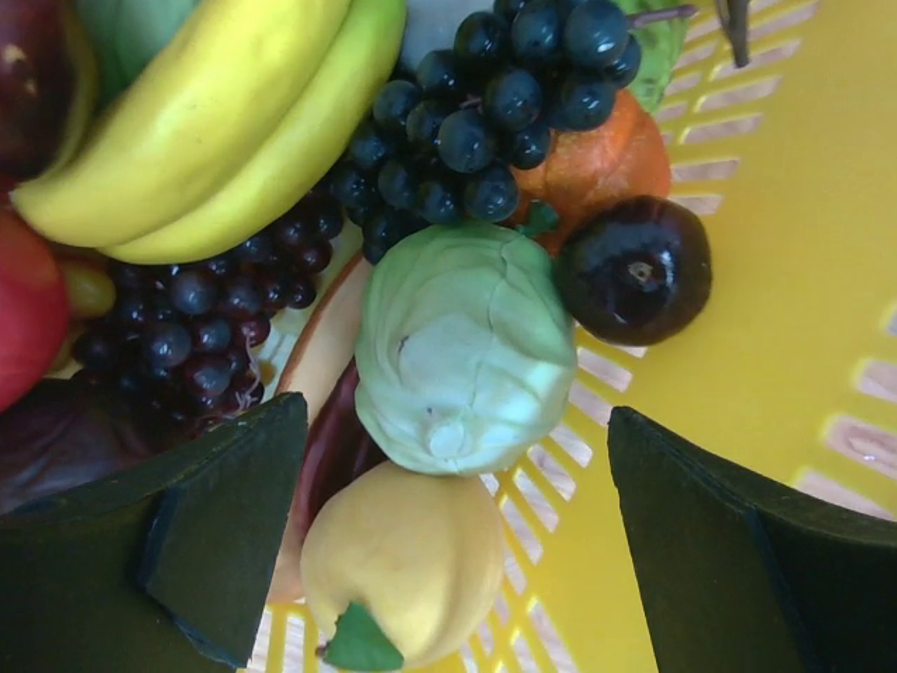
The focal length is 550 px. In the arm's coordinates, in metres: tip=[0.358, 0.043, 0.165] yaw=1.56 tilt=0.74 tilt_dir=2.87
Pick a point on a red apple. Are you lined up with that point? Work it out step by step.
Red apple: pixel (21, 302)
Going straight down, the gripper lands at: (434, 384)
Error right in the image ~ -0.125 m
Error up in the image ~ 0.025 m
Image right, in the arm's axes = (cos(yaw), sin(yaw)) = (cos(1.56), sin(1.56)) = (0.011, 1.000)
Image up, in the arm's axes = (-sin(yaw), cos(yaw)) = (-1.000, 0.011)
Move = error right * image right + error up * image up = -0.125 * (0.011, 1.000) + 0.025 * (-1.000, 0.011) = (-0.026, -0.125) m
Goal = tip + move = (0.358, 0.043) + (-0.026, -0.125) = (0.332, -0.082) m
Length of the move = sqrt((-0.026)**2 + (-0.125)**2) = 0.128 m
Lined up (within 0.02 m)? 0.128 >= 0.02, so no
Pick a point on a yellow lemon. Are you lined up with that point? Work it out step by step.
Yellow lemon: pixel (404, 558)
Going straight down, the gripper lands at: (434, 384)
Error right in the image ~ -0.009 m
Error up in the image ~ -0.062 m
Image right, in the arm's axes = (cos(yaw), sin(yaw)) = (cos(1.56), sin(1.56)) = (0.011, 1.000)
Image up, in the arm's axes = (-sin(yaw), cos(yaw)) = (-1.000, 0.011)
Move = error right * image right + error up * image up = -0.009 * (0.011, 1.000) + (-0.062) * (-1.000, 0.011) = (0.062, -0.010) m
Goal = tip + move = (0.358, 0.043) + (0.062, -0.010) = (0.420, 0.033) m
Length of the move = sqrt(0.062**2 + (-0.010)**2) = 0.063 m
Lined up (within 0.02 m)? 0.063 >= 0.02, so no
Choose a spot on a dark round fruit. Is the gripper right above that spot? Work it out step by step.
Dark round fruit: pixel (638, 269)
Going straight down, the gripper lands at: (434, 384)
Error right in the image ~ 0.063 m
Error up in the image ~ 0.039 m
Image right, in the arm's axes = (cos(yaw), sin(yaw)) = (cos(1.56), sin(1.56)) = (0.011, 1.000)
Image up, in the arm's axes = (-sin(yaw), cos(yaw)) = (-1.000, 0.011)
Move = error right * image right + error up * image up = 0.063 * (0.011, 1.000) + 0.039 * (-1.000, 0.011) = (-0.038, 0.063) m
Goal = tip + move = (0.358, 0.043) + (-0.038, 0.063) = (0.320, 0.106) m
Length of the move = sqrt((-0.038)**2 + 0.063**2) = 0.074 m
Lined up (within 0.02 m)? 0.074 >= 0.02, so no
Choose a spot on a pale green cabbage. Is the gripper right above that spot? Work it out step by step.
Pale green cabbage: pixel (463, 351)
Going straight down, the gripper lands at: (434, 384)
Error right in the image ~ 0.009 m
Error up in the image ~ 0.011 m
Image right, in the arm's axes = (cos(yaw), sin(yaw)) = (cos(1.56), sin(1.56)) = (0.011, 1.000)
Image up, in the arm's axes = (-sin(yaw), cos(yaw)) = (-1.000, 0.011)
Move = error right * image right + error up * image up = 0.009 * (0.011, 1.000) + 0.011 * (-1.000, 0.011) = (-0.011, 0.009) m
Goal = tip + move = (0.358, 0.043) + (-0.011, 0.009) = (0.347, 0.052) m
Length of the move = sqrt((-0.011)**2 + 0.009**2) = 0.014 m
Lined up (within 0.02 m)? 0.014 < 0.02, so yes
